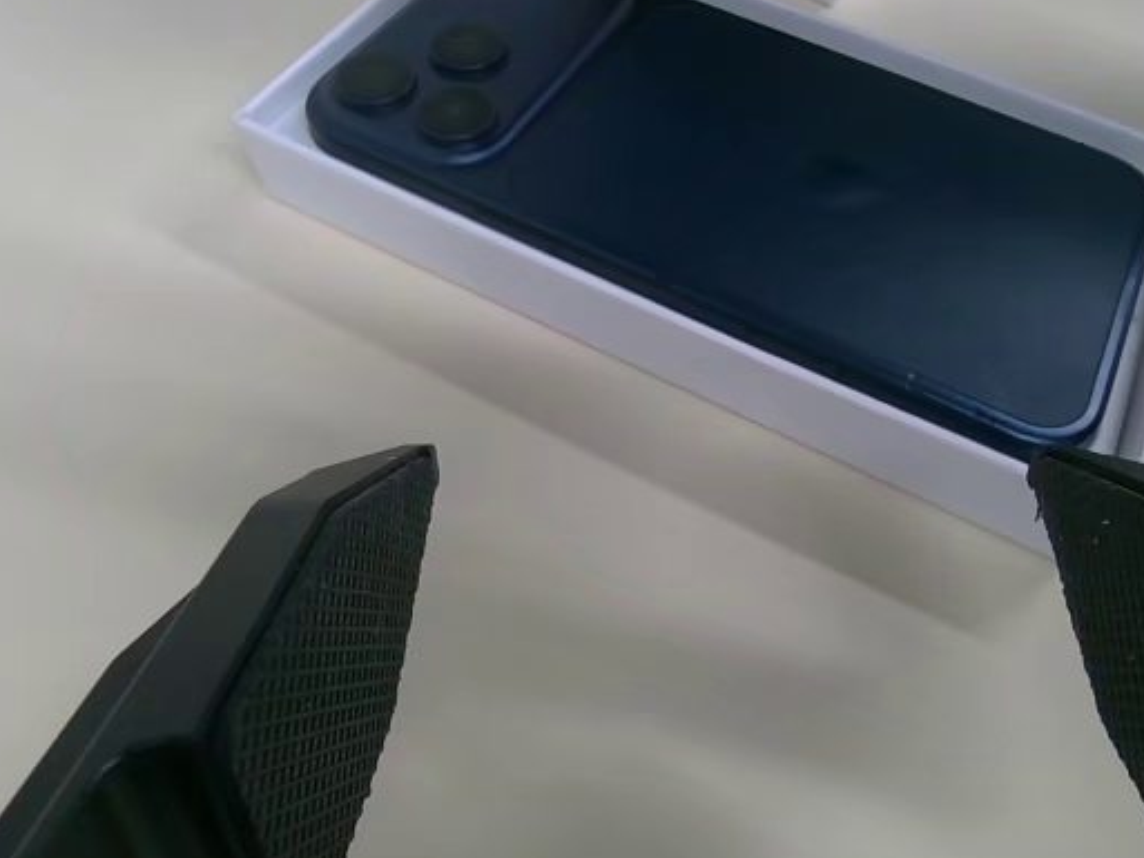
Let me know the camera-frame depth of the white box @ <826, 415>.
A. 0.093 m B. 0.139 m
B

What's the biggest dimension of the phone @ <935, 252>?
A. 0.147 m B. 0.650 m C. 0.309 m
A

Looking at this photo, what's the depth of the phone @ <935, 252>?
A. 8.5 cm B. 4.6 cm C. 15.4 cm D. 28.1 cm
C

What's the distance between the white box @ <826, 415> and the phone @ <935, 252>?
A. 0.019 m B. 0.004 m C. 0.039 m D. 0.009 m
C

